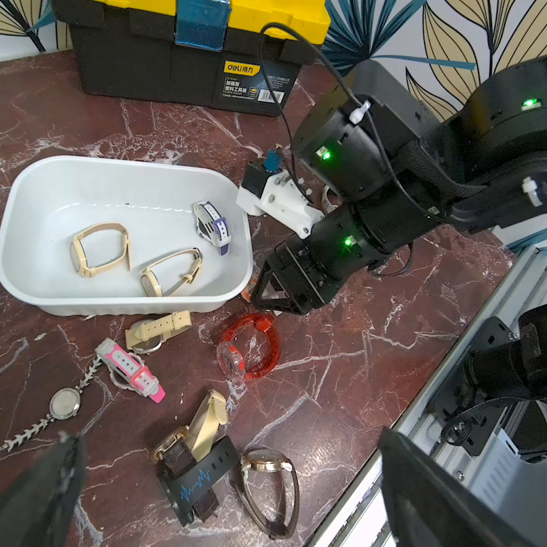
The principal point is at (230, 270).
where's the red translucent watch relative to the fingertips? xyz in cm, axes x right, y down, z forward
(2.5, 3.2, 27.0)
